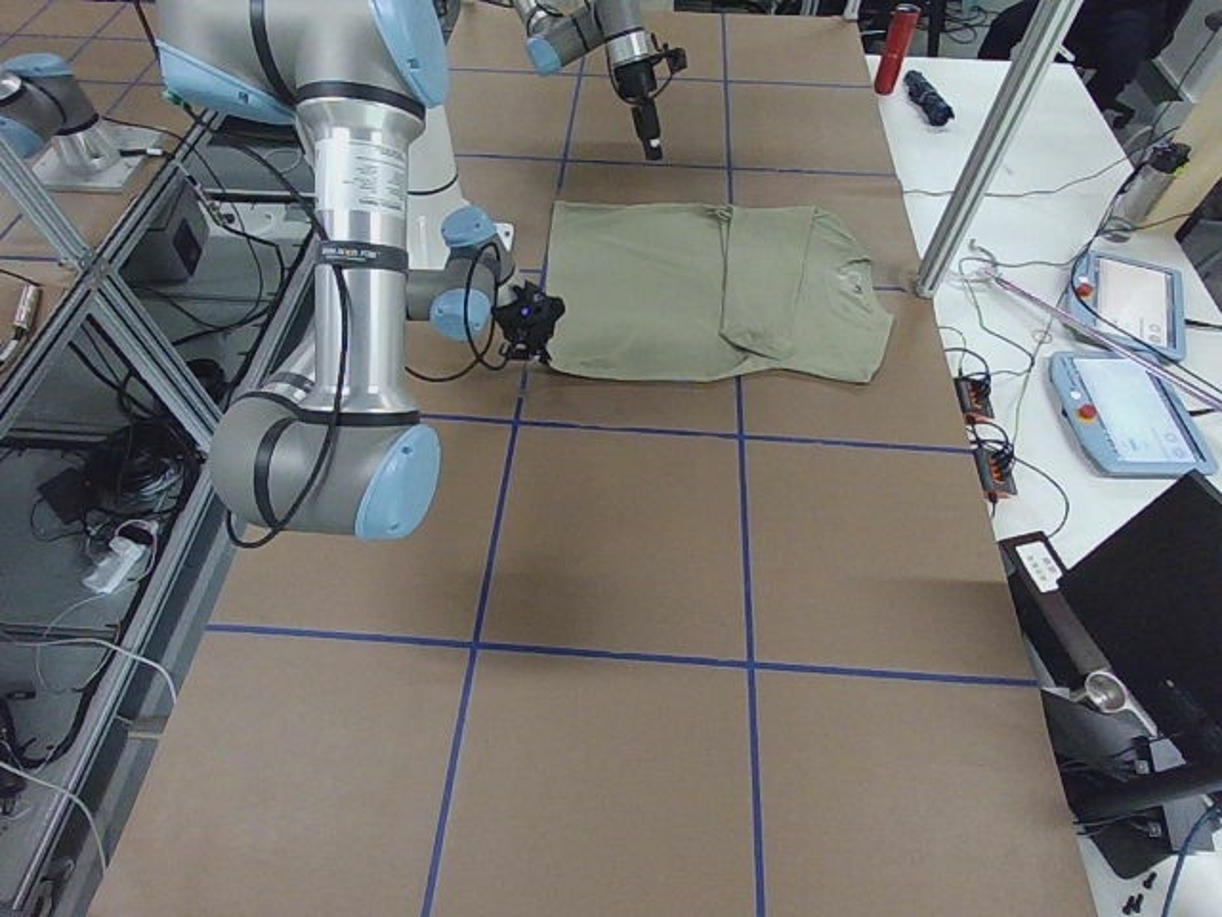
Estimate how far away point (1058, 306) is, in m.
1.56
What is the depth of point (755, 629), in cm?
103.8
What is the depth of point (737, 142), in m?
1.77
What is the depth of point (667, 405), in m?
1.28
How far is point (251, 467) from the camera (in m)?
0.67
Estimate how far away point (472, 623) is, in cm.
104.2
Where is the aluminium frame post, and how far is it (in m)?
(1047, 31), 1.021 m
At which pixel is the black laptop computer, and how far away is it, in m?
(1148, 598), 0.875 m
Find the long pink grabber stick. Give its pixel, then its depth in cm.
(1085, 329), 150.1 cm
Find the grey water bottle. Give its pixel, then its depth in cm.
(1150, 180), 165.9 cm
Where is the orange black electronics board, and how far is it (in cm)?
(974, 394), 137.8 cm
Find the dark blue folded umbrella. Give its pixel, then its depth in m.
(921, 90), 2.040 m
